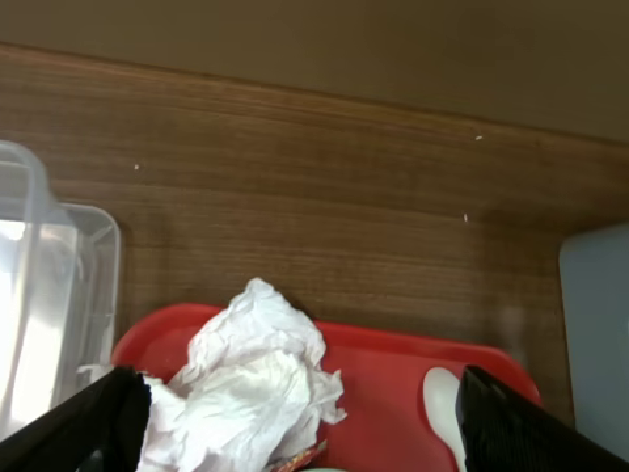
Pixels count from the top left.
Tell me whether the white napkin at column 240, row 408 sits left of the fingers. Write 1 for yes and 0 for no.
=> 1
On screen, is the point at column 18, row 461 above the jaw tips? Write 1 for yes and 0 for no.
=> 0
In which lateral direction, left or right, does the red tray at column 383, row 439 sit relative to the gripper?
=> right
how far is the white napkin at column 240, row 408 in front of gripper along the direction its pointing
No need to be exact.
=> around 10 centimeters
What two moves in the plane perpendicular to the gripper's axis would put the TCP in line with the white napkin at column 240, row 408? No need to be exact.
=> left: 4 centimeters and down: 12 centimeters
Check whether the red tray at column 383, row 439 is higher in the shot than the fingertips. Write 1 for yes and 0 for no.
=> 0
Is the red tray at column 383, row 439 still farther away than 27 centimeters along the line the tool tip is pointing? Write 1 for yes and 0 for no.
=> 0
